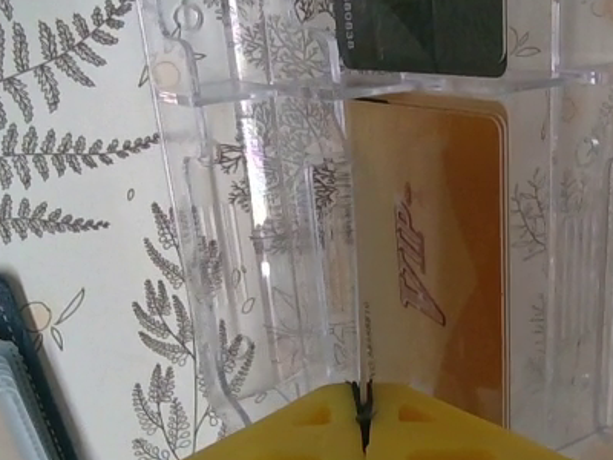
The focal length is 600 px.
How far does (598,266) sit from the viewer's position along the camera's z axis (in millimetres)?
241

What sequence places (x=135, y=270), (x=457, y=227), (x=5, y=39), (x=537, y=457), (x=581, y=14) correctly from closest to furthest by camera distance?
(x=537, y=457) → (x=457, y=227) → (x=5, y=39) → (x=135, y=270) → (x=581, y=14)

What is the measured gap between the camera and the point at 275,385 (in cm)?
19.9

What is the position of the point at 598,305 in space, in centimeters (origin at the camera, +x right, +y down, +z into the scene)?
(12.5, 3.3, 24.8)

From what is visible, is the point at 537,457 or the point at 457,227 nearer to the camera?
the point at 537,457

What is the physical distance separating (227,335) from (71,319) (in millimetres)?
45

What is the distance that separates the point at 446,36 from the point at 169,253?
3.96 inches

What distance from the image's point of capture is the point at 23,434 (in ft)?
0.529

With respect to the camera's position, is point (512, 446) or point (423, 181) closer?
point (512, 446)

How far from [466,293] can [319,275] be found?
7.7 cm

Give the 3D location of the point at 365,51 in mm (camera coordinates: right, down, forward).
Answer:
(14, -41, 135)

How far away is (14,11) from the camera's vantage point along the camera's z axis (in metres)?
0.143

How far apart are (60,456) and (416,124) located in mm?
135

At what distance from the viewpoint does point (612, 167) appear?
228 mm

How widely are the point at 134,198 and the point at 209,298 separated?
0.123 ft

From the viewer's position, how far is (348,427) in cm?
7.9

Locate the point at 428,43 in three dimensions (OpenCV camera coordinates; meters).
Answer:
(0.024, -0.037, 0.116)

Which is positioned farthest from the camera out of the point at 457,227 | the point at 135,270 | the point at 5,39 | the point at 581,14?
the point at 581,14

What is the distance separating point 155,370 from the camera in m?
0.183

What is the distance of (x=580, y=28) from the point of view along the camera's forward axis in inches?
7.95

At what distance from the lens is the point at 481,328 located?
0.121m

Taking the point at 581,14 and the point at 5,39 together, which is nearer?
the point at 5,39
